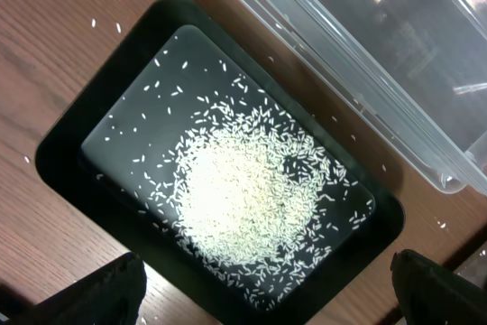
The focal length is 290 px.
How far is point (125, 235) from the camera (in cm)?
26.7
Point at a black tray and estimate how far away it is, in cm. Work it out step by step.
Pixel: (68, 171)
Opposite edges: (97, 74), (349, 280)
Apparent size = √((349 - 97)² + (280 - 74)²) = 325 px
Actual size ≈ 27.8 cm
Distance from the camera = focal length · actual size / apparent size = 290 · 27.8 / 325 = 24.8 cm
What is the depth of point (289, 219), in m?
0.286
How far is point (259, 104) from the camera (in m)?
0.265
